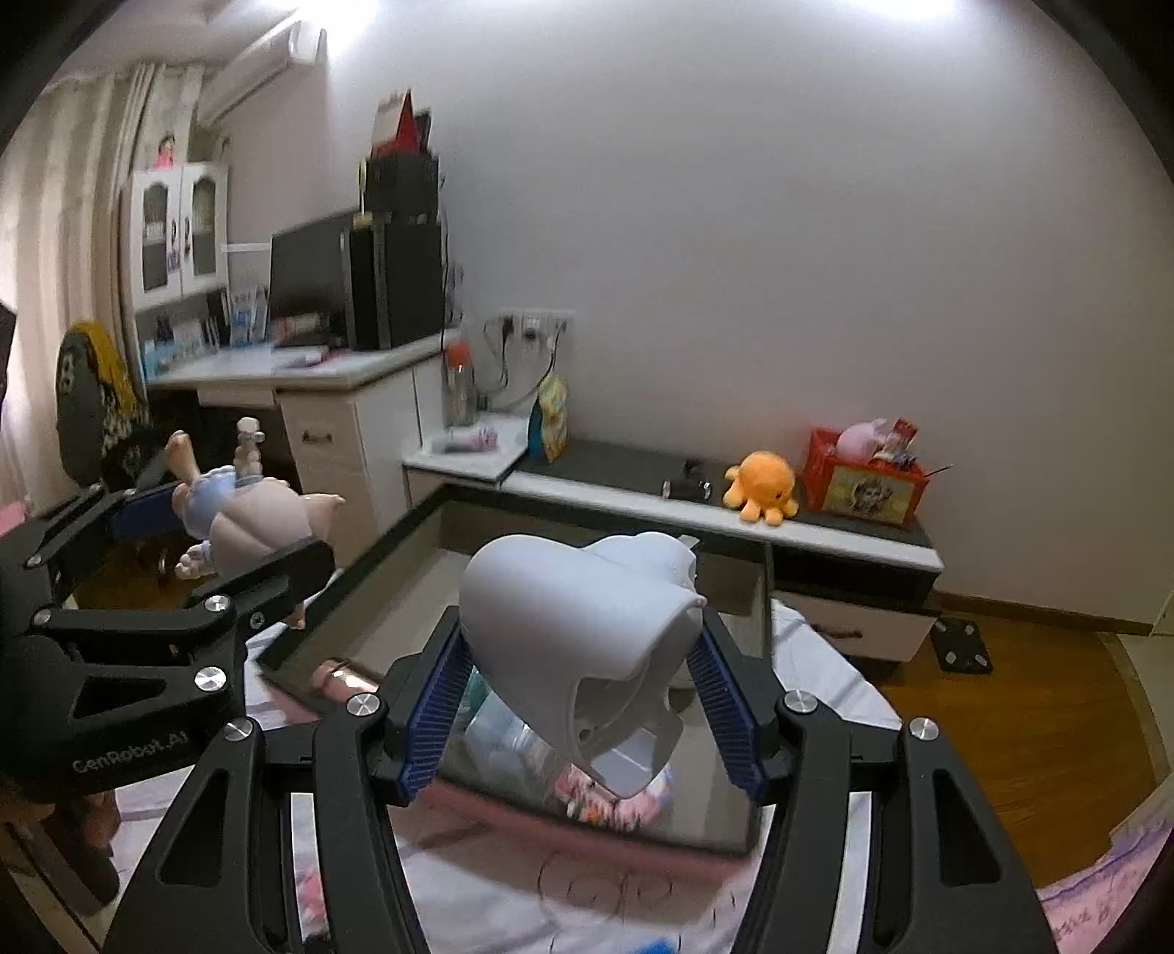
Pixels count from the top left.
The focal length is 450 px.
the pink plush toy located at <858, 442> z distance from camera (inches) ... 39.0
